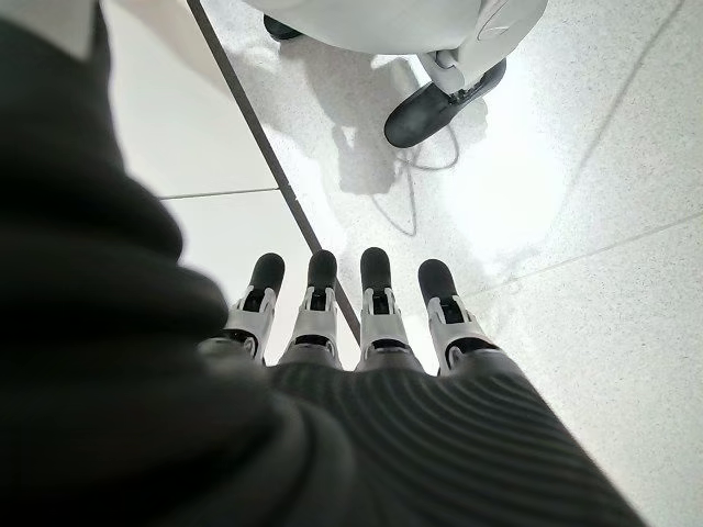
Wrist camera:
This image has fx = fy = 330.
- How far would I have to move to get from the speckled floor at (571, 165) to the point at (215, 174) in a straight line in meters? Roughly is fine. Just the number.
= 0.51
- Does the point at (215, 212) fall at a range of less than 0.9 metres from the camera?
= Yep
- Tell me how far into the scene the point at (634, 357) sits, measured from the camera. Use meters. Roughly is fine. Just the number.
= 0.50
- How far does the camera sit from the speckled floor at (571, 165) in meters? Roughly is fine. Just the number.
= 0.48
